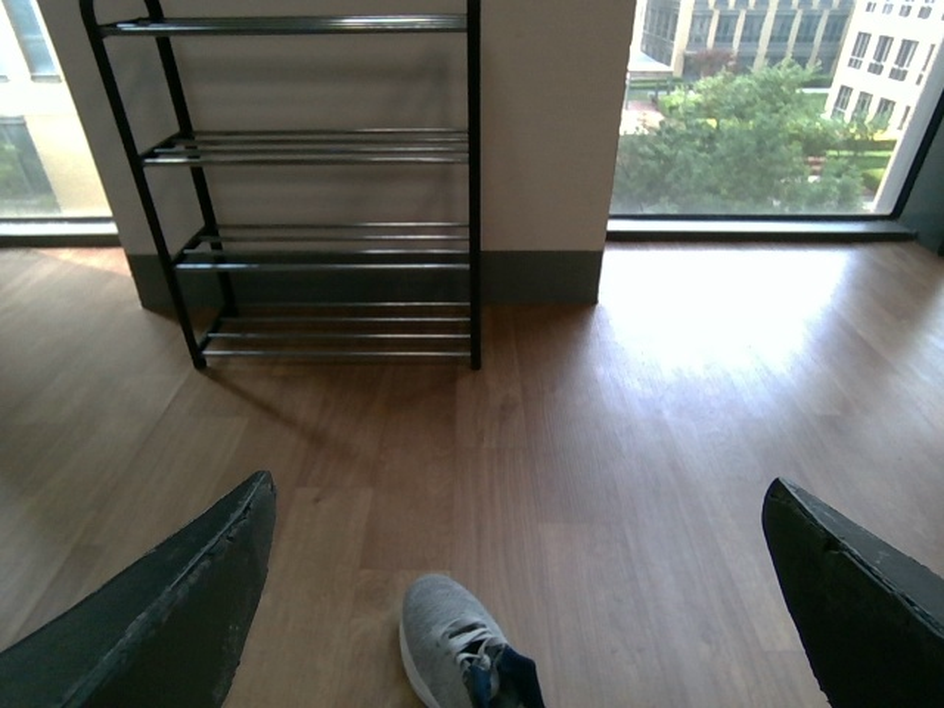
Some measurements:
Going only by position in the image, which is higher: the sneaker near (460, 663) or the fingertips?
the fingertips

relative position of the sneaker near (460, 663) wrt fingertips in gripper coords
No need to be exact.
2 centimetres to the left, 39 centimetres down, 22 centimetres forward

